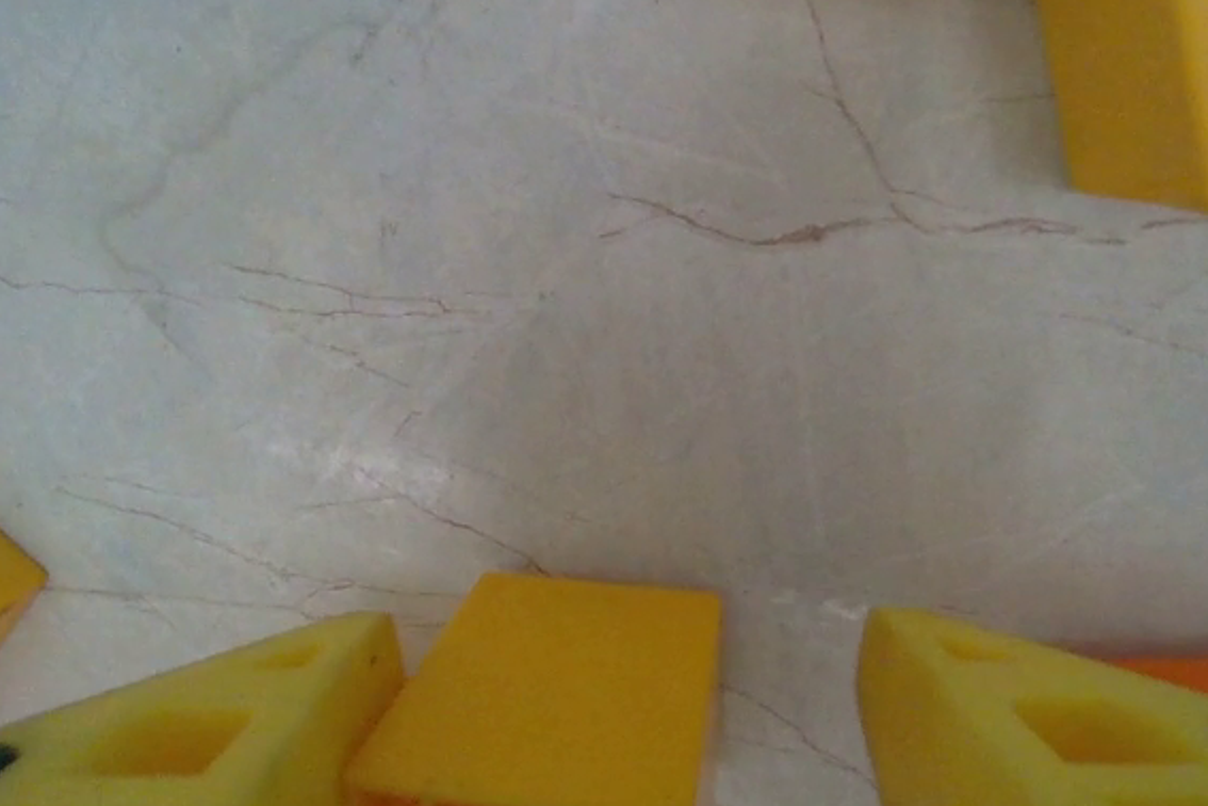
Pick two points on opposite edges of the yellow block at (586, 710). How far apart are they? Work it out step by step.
Physical span ≈ 3.3 cm
Endpoints: (388, 710), (716, 710)
Apparent span = 716 - 388 = 328 px
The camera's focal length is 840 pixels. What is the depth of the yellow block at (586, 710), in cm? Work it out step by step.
Depth = focal length · physical span / apparent span = 840 · 3.3 / 328 = 8.5 cm
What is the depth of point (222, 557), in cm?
12.4
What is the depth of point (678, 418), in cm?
10.6
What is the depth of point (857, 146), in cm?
9.4
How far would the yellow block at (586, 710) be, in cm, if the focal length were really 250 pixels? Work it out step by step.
Depth = focal length · physical span / apparent span = 250 · 3.3 / 328 = 2.5 cm
